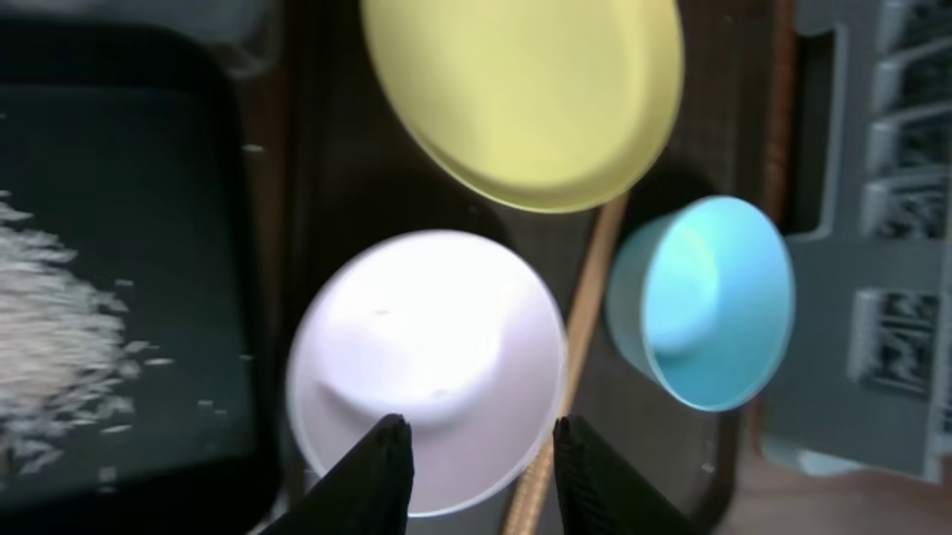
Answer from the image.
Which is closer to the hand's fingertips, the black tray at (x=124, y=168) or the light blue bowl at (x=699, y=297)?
the black tray
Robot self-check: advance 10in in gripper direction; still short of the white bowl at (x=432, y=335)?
no
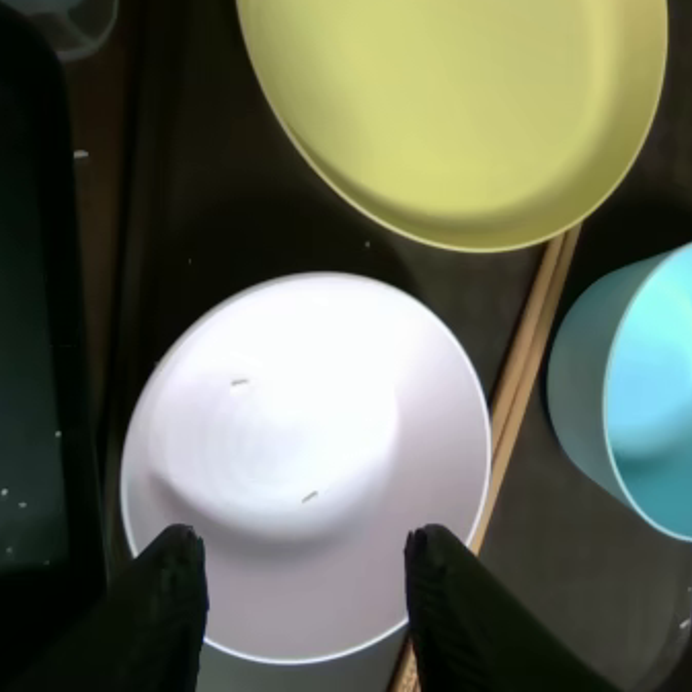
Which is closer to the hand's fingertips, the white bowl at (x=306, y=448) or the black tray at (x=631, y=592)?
the white bowl
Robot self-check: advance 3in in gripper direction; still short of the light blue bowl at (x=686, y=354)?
yes
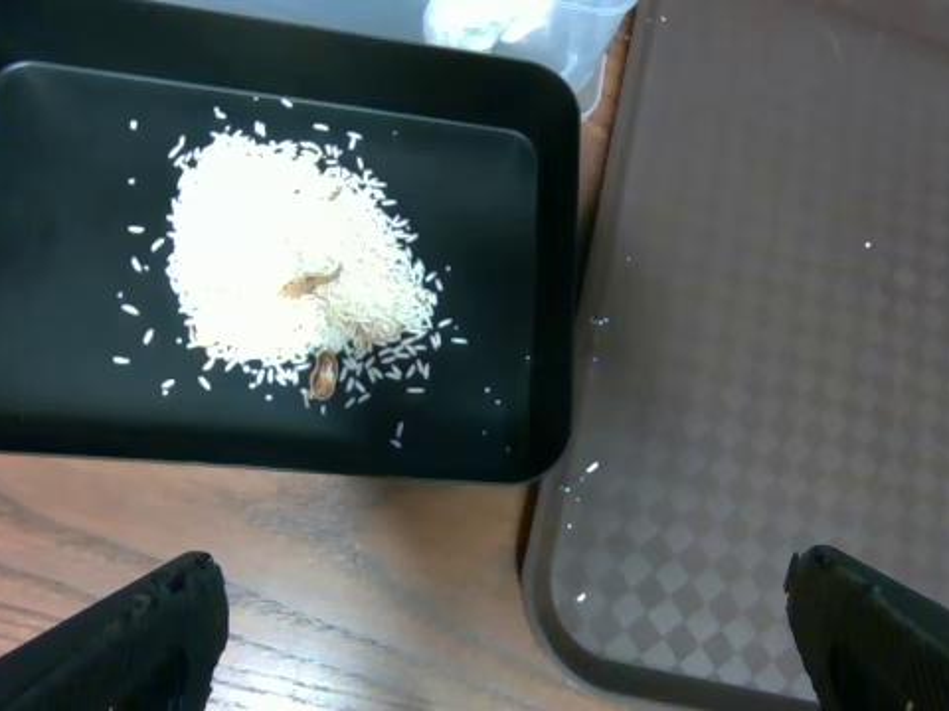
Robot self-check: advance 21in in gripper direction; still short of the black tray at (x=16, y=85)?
no
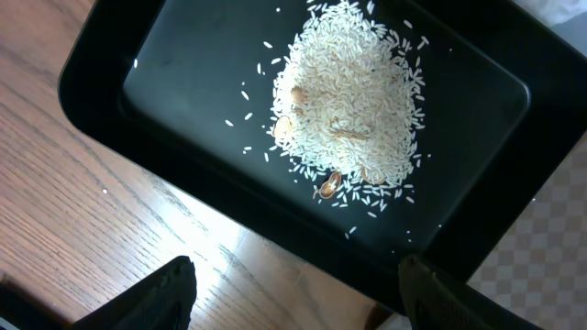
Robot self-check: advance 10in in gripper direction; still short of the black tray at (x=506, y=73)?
no
